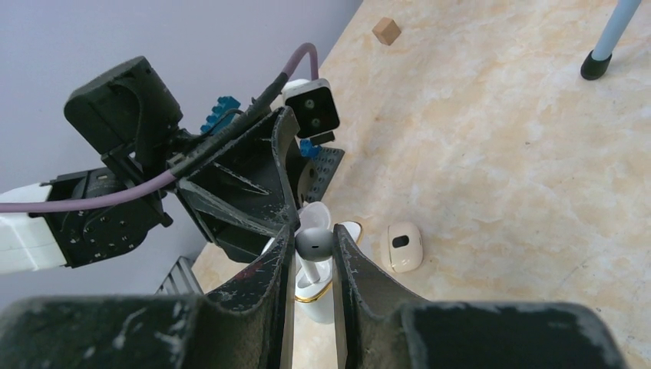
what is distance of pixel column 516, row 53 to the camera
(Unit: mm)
approximately 389 millimeters
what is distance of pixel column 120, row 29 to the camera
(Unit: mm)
approximately 532 millimeters
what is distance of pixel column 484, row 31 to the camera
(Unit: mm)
approximately 438 millimeters
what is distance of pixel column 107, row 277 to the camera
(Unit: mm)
approximately 636 millimeters
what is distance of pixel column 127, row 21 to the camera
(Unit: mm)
approximately 534 millimeters
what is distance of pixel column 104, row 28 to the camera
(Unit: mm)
approximately 521 millimeters
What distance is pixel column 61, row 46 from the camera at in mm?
approximately 498 millimeters
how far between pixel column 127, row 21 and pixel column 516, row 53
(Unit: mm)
approximately 577 millimeters
